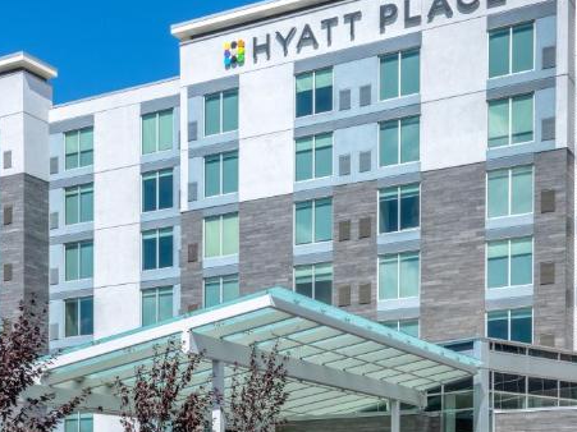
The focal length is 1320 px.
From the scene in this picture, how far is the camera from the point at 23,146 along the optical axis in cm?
6042

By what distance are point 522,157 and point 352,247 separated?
763cm

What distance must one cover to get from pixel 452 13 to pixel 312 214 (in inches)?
373

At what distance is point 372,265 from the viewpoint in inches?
1979

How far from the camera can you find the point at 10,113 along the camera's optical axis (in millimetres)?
61086

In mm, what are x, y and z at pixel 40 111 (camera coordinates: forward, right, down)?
(61582, -11513, -4831)

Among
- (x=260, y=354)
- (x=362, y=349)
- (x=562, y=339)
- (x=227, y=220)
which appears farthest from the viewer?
(x=227, y=220)

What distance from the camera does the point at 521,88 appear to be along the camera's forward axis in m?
47.7

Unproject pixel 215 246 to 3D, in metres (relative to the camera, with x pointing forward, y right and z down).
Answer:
(54.72, -3.02, 1.25)

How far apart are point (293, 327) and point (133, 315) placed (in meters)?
27.9

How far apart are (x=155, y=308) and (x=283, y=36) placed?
13.0 m

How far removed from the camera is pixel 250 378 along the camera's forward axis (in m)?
25.8

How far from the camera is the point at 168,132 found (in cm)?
5789

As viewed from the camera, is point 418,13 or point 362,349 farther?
point 418,13

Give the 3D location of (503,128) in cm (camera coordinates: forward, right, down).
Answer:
(4806, 780, -318)

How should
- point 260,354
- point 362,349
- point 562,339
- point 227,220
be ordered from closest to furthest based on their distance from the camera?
1. point 260,354
2. point 362,349
3. point 562,339
4. point 227,220

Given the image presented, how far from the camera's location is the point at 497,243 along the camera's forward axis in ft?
156

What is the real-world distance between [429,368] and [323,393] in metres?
3.26

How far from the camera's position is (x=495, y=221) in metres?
47.7

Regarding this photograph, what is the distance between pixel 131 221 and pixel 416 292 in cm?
1507

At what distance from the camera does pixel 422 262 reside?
161 ft

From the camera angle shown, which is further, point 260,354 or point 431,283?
point 431,283
